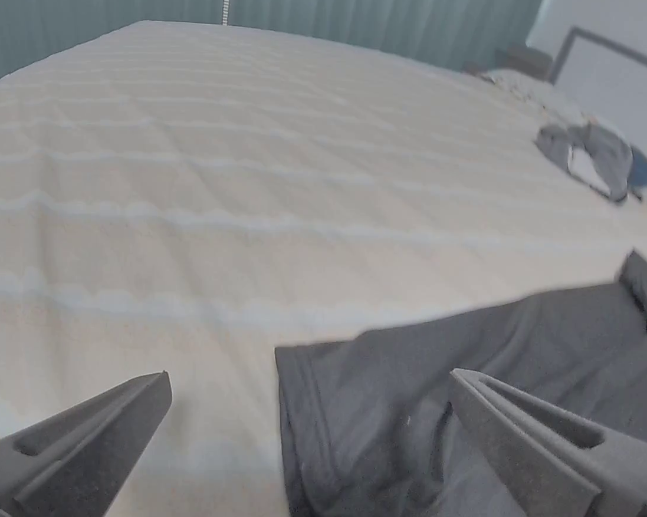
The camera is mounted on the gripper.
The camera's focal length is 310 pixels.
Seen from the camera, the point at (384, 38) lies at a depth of 135 cm.
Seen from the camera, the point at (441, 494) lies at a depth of 12 cm.
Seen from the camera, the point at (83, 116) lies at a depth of 27 cm.
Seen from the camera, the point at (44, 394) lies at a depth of 11 cm.
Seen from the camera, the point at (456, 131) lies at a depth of 49 cm.
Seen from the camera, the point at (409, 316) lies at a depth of 20 cm.
